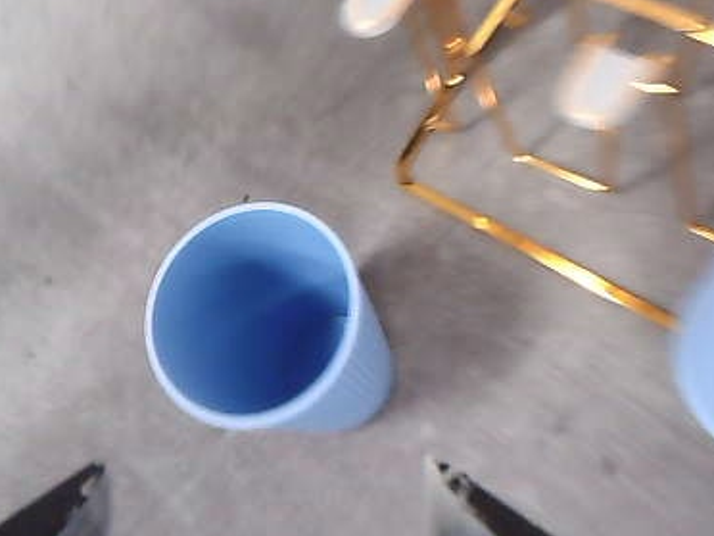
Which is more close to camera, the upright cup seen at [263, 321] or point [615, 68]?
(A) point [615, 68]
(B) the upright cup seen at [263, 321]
(A) point [615, 68]
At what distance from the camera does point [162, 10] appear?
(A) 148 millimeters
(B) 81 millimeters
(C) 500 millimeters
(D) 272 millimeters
(C) 500 millimeters
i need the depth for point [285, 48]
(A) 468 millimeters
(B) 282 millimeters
(A) 468 millimeters
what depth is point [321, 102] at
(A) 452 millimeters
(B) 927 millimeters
(A) 452 millimeters
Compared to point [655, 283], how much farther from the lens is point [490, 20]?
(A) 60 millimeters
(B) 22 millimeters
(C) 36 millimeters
(A) 60 millimeters
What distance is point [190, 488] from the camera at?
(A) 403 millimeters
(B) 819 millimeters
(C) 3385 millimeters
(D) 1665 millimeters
(A) 403 millimeters
